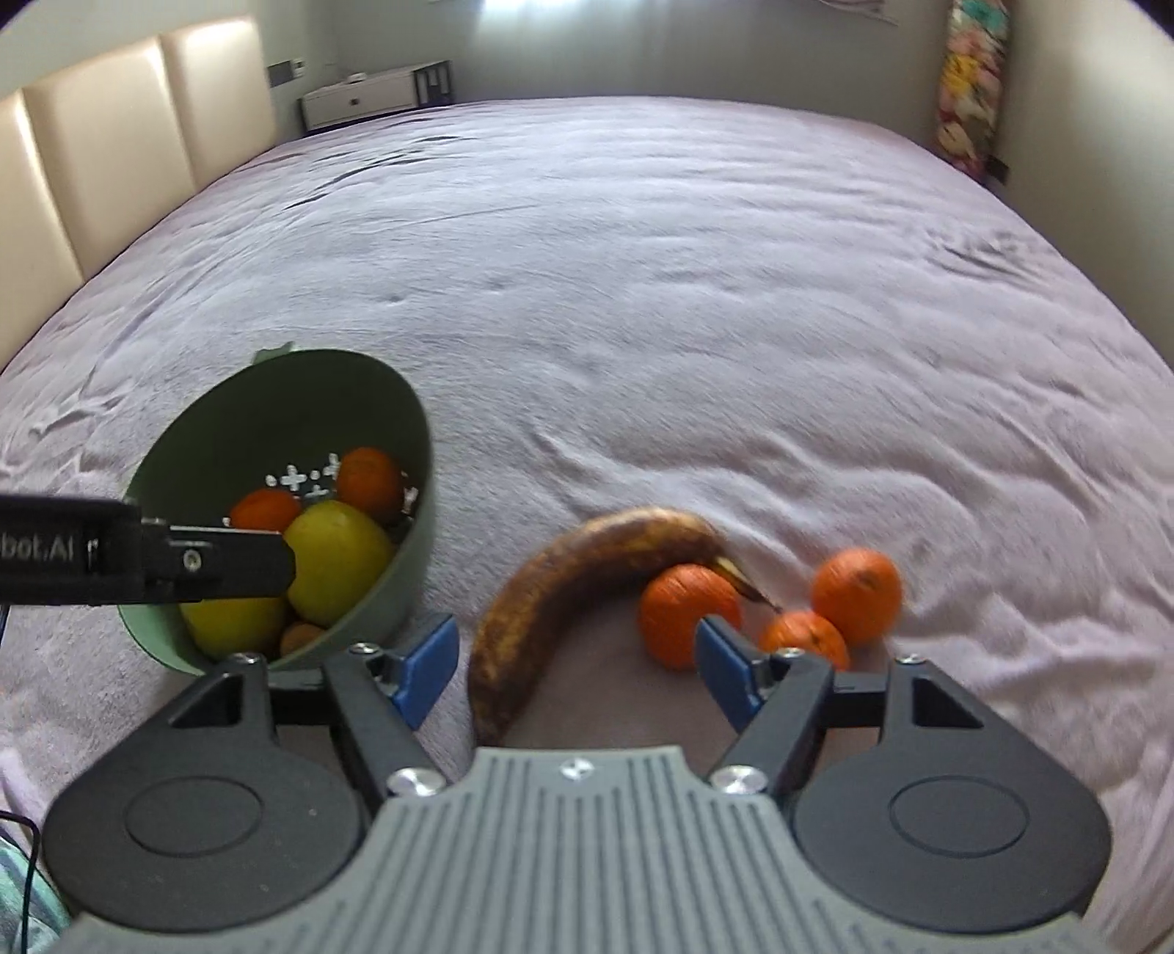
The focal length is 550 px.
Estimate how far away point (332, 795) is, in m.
0.051
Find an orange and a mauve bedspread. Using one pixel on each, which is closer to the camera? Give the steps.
Orange: pixel (687, 591), depth ~ 23.2 cm
Mauve bedspread: pixel (772, 323), depth ~ 41.3 cm
Compare the depths: 23.2 < 41.3
Closer: orange
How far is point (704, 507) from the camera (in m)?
0.294
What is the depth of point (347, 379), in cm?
28.9
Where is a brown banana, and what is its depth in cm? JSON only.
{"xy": [617, 551], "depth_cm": 25.3}
